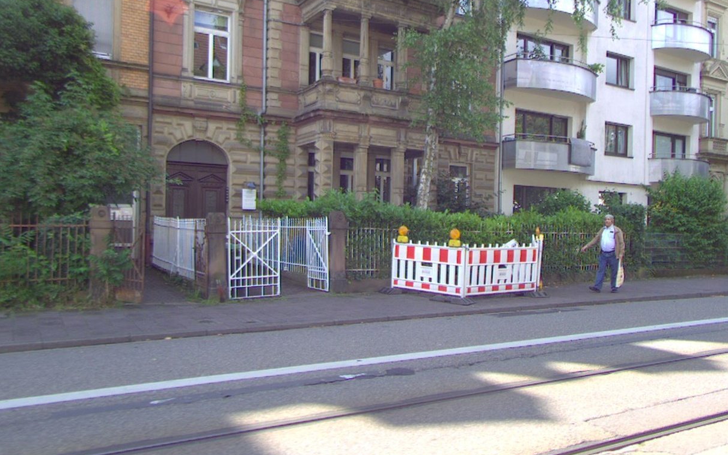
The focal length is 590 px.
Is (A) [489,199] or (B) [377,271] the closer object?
(B) [377,271]

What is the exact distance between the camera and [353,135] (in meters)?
17.1

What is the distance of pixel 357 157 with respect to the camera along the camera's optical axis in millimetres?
17197

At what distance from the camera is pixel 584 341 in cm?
766

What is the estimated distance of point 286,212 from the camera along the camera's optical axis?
14561 mm

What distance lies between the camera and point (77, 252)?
964 centimetres

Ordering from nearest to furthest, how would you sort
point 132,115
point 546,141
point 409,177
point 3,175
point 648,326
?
point 648,326 < point 3,175 < point 132,115 < point 409,177 < point 546,141

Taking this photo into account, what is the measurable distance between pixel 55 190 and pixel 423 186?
9251mm

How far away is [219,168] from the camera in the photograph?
17.3 metres

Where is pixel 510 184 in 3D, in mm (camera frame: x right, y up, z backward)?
(5606, 1573, -22785)

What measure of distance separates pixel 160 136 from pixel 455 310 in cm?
986

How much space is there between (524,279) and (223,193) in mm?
9000

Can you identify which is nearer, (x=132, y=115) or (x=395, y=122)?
(x=132, y=115)

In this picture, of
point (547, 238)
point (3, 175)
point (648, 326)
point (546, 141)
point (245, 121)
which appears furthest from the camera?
point (546, 141)

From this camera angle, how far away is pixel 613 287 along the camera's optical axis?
14.0 meters

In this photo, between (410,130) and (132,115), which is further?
(410,130)

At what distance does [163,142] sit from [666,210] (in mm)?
15744

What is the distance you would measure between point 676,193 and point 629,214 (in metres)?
3.03

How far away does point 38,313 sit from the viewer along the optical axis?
8.40m

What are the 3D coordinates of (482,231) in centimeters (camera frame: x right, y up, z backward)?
(285, -8, -1430)

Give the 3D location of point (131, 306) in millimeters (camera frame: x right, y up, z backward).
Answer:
(-3685, -1200, -9377)

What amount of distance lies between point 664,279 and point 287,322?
11.8m

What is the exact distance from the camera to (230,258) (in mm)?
11033
